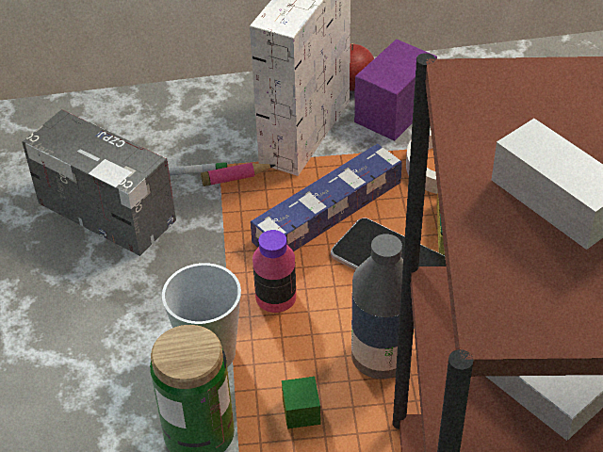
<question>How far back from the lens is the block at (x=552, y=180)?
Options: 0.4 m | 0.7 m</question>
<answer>0.7 m</answer>
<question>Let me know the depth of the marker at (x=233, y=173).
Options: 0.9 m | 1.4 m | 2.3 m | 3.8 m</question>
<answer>1.4 m</answer>
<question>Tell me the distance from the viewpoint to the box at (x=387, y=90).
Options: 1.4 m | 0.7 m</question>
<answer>1.4 m</answer>
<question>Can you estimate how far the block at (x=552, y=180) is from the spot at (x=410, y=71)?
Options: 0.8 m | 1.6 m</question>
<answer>0.8 m</answer>
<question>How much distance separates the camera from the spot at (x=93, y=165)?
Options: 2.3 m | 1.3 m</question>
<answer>1.3 m</answer>
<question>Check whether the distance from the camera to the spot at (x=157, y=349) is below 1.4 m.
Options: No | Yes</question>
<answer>Yes</answer>
